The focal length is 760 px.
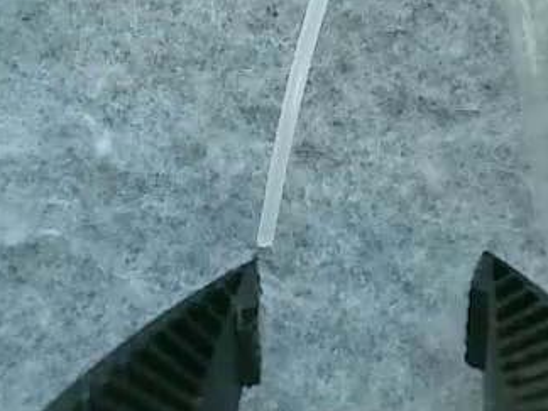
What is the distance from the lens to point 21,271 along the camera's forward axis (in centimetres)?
14.2

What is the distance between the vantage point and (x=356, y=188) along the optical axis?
13.6 centimetres

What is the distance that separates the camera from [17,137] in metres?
0.143

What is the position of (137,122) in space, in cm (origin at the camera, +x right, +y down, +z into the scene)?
(-2.5, -1.5, 14.1)

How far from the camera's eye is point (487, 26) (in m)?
0.134

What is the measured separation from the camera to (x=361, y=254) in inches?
5.33

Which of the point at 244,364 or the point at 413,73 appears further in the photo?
the point at 413,73

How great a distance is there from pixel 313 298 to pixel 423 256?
2.1cm

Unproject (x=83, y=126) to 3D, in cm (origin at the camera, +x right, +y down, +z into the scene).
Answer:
(-3.5, -1.5, 14.2)

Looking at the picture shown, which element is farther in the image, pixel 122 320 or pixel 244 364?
pixel 122 320

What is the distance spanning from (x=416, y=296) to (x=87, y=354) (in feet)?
0.197

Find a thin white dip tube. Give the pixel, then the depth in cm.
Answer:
(312,26), 13.8 cm

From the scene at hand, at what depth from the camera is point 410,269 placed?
13.4 cm

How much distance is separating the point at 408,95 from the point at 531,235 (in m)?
0.033

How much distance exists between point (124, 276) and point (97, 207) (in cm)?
1.4

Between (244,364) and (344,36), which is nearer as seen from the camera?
(244,364)

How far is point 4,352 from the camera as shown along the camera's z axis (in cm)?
14.2

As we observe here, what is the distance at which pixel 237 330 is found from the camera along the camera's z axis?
0.369 feet
